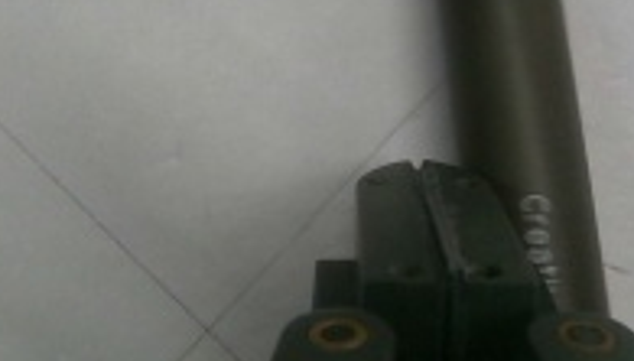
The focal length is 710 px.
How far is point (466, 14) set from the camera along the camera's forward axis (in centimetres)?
10.4

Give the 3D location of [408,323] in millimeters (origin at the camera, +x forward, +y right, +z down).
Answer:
(74, 10, 15)

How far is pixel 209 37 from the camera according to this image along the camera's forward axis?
123mm

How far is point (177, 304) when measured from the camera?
121mm

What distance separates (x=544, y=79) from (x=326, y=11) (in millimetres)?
43

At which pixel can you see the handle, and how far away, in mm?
[512,43], 92 mm

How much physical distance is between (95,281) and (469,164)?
0.068 m

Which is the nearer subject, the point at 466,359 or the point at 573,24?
the point at 466,359

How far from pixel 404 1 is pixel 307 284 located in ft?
0.164

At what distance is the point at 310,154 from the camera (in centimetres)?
11.9

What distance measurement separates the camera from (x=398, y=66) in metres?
0.118

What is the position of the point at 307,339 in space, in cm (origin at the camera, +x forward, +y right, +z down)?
(6.8, -0.1, 1.5)

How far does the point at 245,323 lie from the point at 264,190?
2.3cm

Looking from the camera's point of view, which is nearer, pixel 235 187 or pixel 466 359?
pixel 466 359

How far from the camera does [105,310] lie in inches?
4.82

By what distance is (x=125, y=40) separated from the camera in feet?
0.410

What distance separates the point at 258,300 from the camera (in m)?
0.119

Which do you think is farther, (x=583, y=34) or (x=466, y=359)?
(x=583, y=34)
